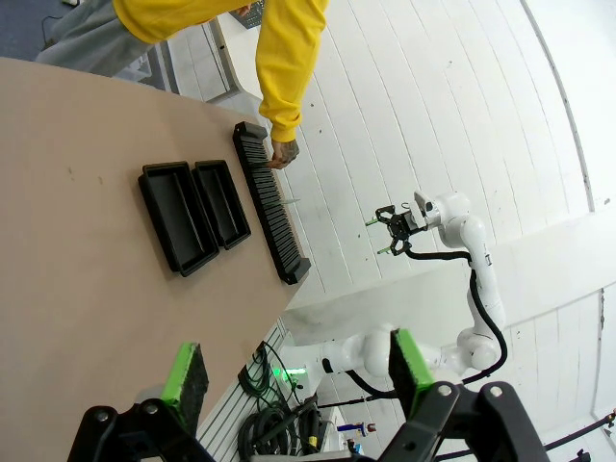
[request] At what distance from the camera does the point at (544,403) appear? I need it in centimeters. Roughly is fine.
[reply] About 201 centimeters.
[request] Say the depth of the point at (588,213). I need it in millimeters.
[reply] About 1758 millimeters.
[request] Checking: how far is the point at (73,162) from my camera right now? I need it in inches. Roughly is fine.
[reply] About 15 inches.
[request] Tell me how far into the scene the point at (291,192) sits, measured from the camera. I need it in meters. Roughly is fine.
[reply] About 2.20 meters.
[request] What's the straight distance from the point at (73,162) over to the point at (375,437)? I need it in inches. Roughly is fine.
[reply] About 106 inches.
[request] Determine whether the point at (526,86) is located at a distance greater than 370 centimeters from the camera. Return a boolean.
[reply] False
